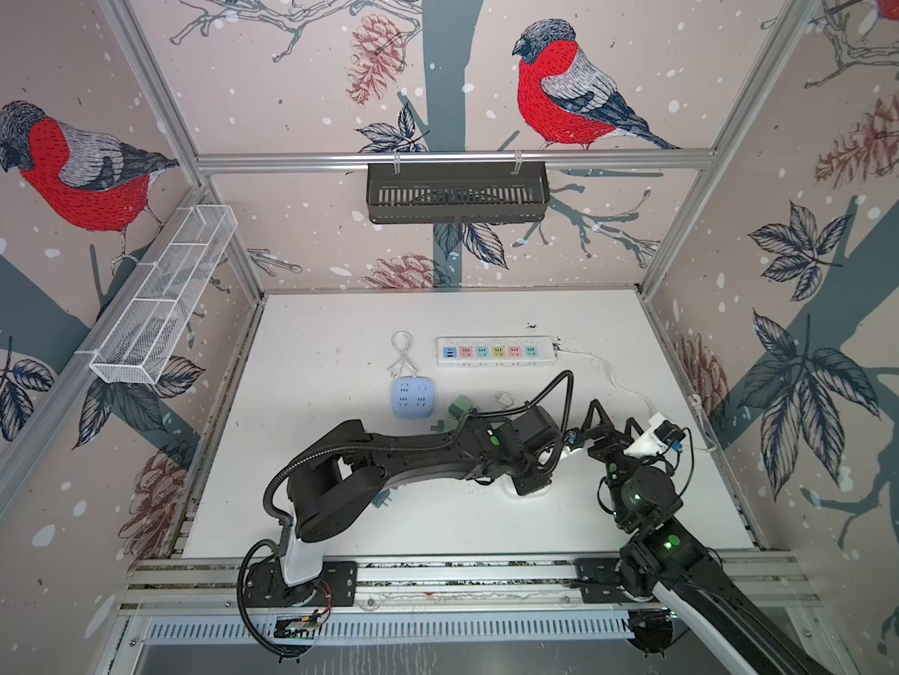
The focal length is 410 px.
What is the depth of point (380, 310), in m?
1.22
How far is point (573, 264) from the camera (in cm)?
122.2
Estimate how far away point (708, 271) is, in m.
0.97
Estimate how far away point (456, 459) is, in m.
0.55
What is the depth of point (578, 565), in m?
0.76
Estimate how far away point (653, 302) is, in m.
1.26
